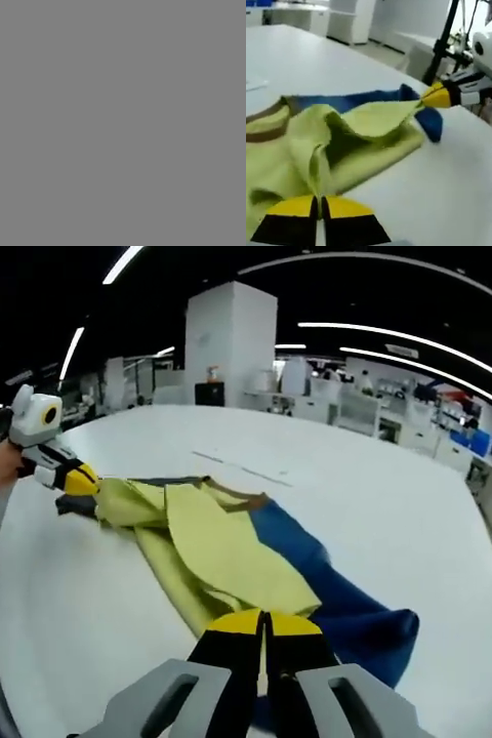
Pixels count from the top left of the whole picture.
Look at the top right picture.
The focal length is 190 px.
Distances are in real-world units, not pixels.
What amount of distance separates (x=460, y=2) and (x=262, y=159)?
843 millimetres

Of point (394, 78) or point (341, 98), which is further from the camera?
point (394, 78)

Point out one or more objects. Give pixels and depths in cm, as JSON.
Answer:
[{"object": "brown collar", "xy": [259, 128], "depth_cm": 23.6}, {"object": "dark stand", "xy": [441, 48], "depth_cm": 70.7}]

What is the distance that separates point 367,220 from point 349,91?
35.0 cm

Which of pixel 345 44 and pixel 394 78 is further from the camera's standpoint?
pixel 345 44

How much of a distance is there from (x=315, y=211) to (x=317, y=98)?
0.268 metres

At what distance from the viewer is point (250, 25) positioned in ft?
5.647

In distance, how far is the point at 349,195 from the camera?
207 mm

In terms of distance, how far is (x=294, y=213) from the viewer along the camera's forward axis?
87 mm

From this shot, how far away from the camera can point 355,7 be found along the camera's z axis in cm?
351.9

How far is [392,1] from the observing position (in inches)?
158.29

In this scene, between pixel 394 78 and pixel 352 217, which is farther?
pixel 394 78

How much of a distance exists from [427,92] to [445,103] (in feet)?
0.121

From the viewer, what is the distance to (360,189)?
0.220 metres

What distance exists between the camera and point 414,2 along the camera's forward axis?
3.801m

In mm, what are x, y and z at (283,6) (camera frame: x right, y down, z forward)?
(-1089, -1631, 2144)

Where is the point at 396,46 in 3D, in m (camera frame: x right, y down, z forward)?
(0.753, -1.827, 4.486)

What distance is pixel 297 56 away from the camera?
50.6 centimetres
